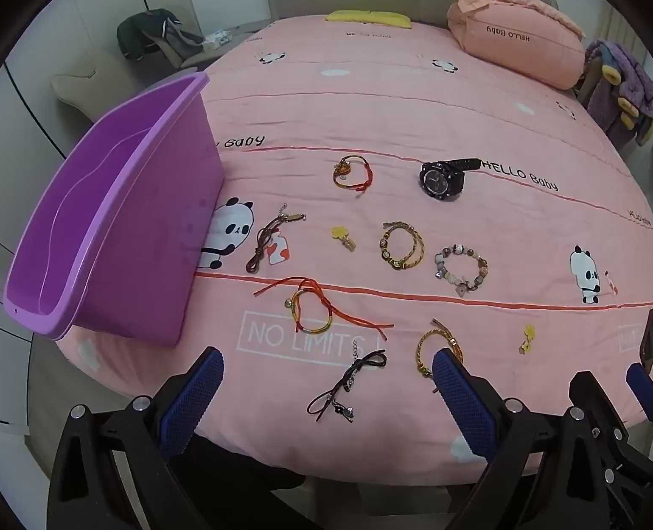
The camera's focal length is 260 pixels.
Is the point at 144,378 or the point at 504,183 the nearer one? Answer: point at 144,378
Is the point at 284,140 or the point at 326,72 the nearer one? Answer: point at 284,140
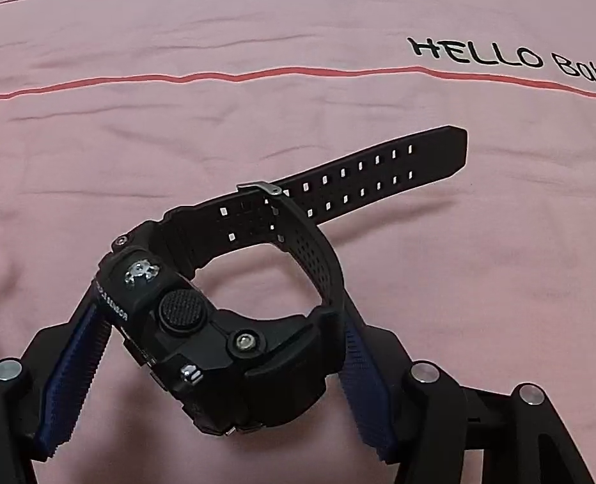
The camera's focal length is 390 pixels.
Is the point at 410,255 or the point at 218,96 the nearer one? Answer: point at 410,255
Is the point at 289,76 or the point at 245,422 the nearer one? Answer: point at 245,422
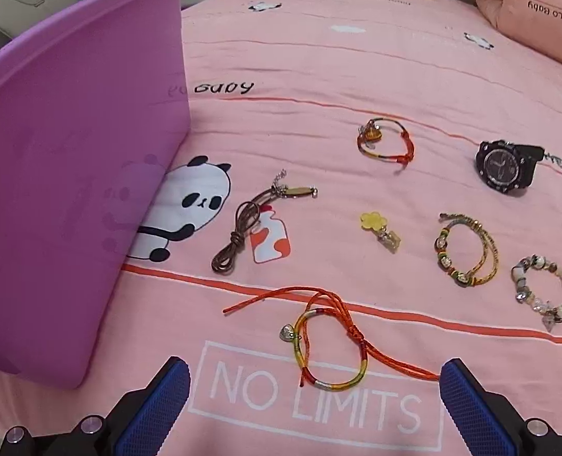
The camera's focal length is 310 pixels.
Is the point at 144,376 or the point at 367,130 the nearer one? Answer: point at 144,376
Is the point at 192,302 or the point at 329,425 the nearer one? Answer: point at 329,425
